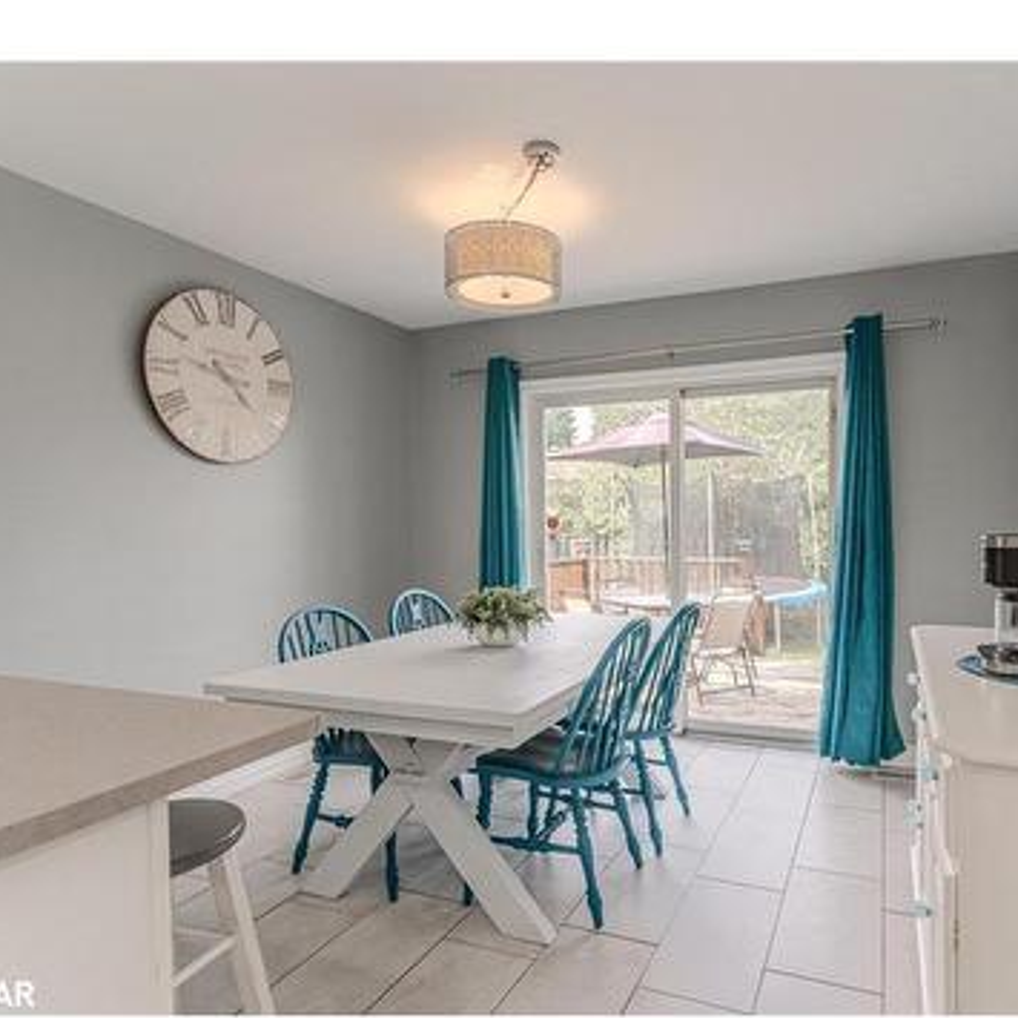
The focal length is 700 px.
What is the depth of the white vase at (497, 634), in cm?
249.6
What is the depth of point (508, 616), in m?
2.496
